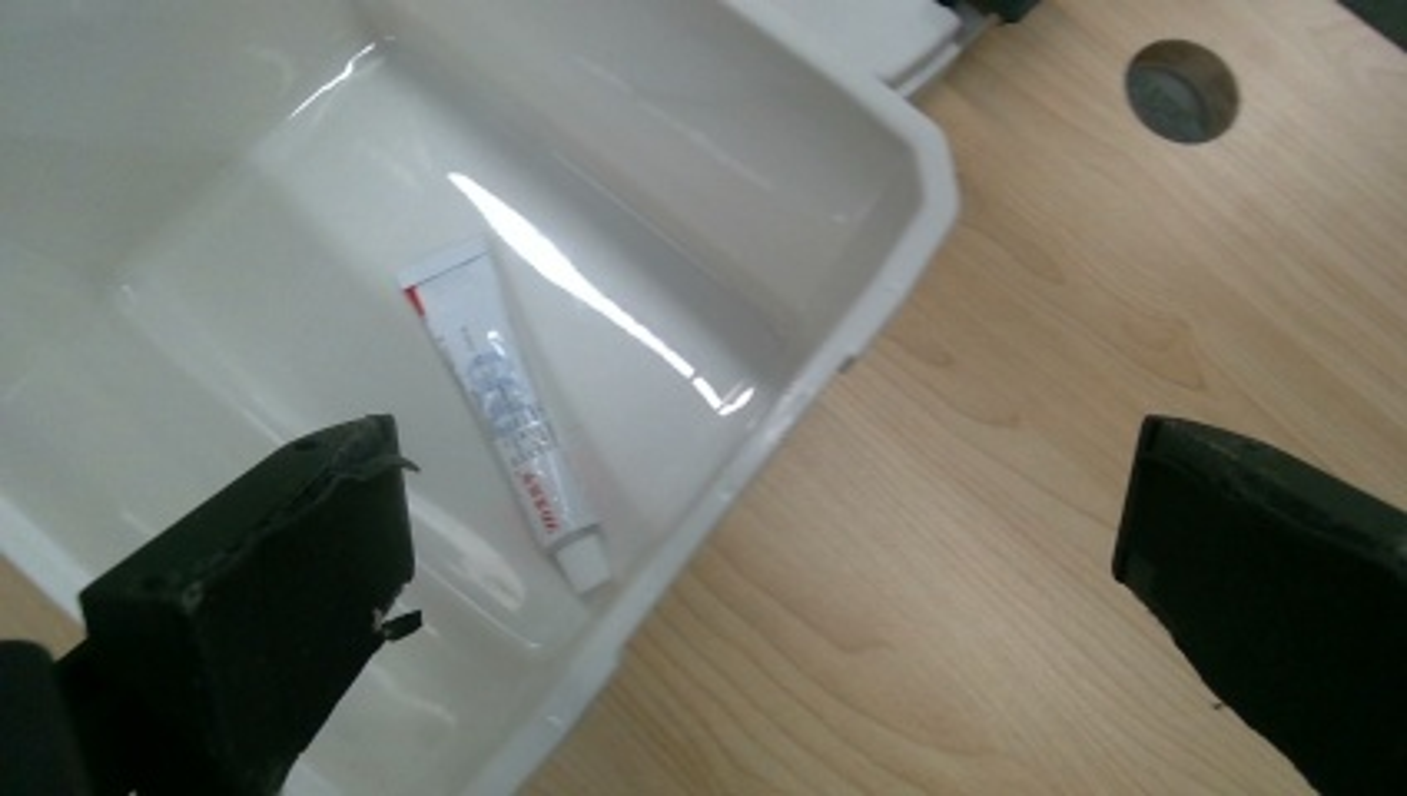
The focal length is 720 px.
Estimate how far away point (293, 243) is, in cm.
27.2
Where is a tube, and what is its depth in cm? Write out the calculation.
Location: (452, 286)
Opposite edges: (440, 252), (569, 583)
Size in the image = sqrt((569 - 440)^2 + (583 - 252)^2) = 355 px
Physical size ≈ 13.3 cm
Depth = focal length * physical size / size in the image = 720 * 13.3 / 355 = 27.0 cm
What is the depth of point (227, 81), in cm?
25.8
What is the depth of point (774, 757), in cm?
24.4
